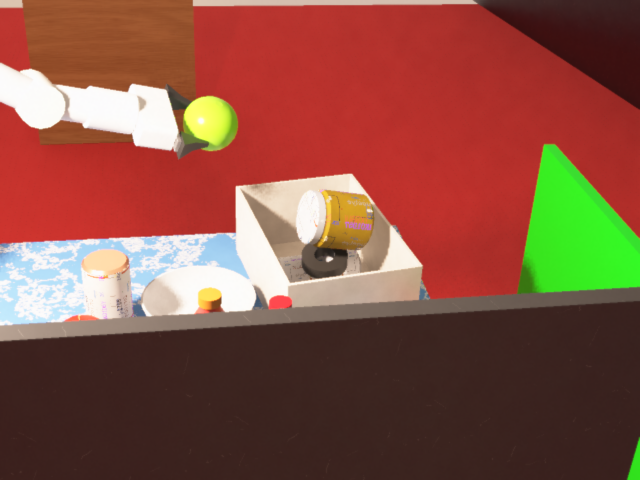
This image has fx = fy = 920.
Query: How far into the scene is the jar @ 335,219, counting from the camera (feet)?
Result: In this image, the depth of the jar @ 335,219 is roughly 4.4 feet.
Query: Depth of the can @ 107,284 from the viewer (feet)?
Result: The scene depth at the can @ 107,284 is 4.1 feet.
Query: How far away does the spot at 405,225 sit from the point where this was shot (feet)?
Result: The spot at 405,225 is at a depth of 11.1 feet.
Query: Which one is closer up, the spot at 235,282 or the spot at 442,138?
Result: Of the spot at 235,282 and the spot at 442,138, nearest the camera position is the spot at 235,282.
